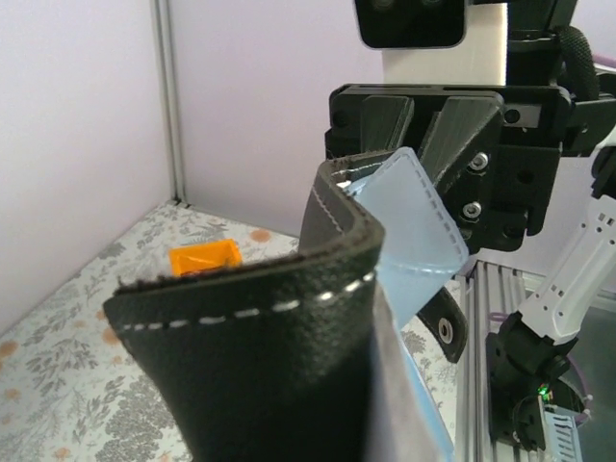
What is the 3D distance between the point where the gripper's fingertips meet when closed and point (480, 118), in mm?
115

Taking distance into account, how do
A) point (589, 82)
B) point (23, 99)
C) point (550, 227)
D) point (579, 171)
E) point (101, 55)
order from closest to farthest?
point (589, 82), point (23, 99), point (101, 55), point (579, 171), point (550, 227)

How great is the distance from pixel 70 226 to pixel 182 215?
0.864 feet

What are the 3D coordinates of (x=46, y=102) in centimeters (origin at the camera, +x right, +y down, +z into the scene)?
(-40.1, -19.7, 61.9)

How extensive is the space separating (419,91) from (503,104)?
1.31 inches

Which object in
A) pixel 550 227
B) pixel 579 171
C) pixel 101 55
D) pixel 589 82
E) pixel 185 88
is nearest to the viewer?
pixel 589 82

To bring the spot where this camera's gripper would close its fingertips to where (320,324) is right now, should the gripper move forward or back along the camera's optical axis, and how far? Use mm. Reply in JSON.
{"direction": "back", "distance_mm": 37}

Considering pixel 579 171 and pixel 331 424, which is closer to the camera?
pixel 331 424

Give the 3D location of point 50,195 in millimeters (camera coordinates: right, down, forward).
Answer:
(-428, -58, 673)

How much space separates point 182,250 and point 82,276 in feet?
0.70

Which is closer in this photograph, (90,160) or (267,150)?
(90,160)

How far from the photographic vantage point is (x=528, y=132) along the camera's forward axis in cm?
17.3

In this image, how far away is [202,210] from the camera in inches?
41.13

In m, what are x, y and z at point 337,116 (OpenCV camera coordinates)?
(0.013, -0.052, 0.190)

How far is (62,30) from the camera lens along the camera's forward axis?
610mm

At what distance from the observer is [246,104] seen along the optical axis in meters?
0.87

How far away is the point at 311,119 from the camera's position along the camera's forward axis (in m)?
0.85

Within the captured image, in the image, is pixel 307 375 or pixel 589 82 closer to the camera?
pixel 307 375

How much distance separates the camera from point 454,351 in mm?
157

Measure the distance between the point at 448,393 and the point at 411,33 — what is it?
604 millimetres

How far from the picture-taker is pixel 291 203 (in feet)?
3.19

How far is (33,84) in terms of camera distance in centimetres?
58.7

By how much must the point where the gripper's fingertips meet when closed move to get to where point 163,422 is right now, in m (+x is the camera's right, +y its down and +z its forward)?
(-0.198, 0.228, 0.467)

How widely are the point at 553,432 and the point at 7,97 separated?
0.90 m

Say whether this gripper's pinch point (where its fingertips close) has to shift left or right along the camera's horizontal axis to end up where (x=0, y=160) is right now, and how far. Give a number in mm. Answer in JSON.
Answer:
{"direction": "left", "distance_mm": 435}

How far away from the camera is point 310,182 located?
0.93 metres

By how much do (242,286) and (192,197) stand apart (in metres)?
1.04
